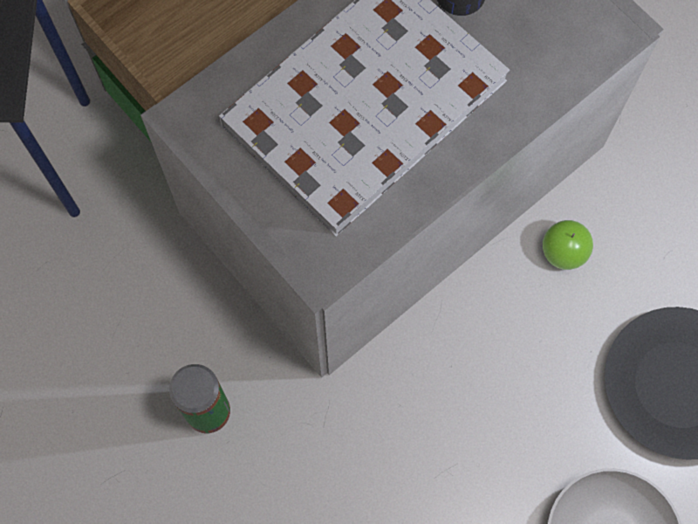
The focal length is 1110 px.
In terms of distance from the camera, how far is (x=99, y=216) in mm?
1393

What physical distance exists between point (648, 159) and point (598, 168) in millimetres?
67

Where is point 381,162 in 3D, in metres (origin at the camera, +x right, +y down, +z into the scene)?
(0.032, -0.097, 1.093)

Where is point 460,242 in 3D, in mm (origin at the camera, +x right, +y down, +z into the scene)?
(126, -22, 1262)

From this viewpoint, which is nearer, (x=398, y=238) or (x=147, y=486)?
(x=398, y=238)

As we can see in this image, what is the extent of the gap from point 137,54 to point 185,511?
530 mm

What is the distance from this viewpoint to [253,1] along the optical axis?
1322mm

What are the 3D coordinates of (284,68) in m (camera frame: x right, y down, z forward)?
(-0.065, -0.195, 1.126)

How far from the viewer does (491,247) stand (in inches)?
54.34

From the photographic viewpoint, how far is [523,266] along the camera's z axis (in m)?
1.372

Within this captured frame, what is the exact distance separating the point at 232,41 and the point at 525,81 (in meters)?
0.362

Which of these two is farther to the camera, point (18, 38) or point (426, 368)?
point (426, 368)

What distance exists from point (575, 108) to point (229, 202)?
0.367 meters

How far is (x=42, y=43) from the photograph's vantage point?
57.95 inches

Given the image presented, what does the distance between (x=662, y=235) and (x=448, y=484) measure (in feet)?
1.350

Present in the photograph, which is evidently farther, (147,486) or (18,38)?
(147,486)

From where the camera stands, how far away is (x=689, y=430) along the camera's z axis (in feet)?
4.268

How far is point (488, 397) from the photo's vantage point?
1320 millimetres

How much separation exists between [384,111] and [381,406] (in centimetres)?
38.1

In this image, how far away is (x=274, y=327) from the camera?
4.421 feet

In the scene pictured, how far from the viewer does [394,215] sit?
110.0 cm
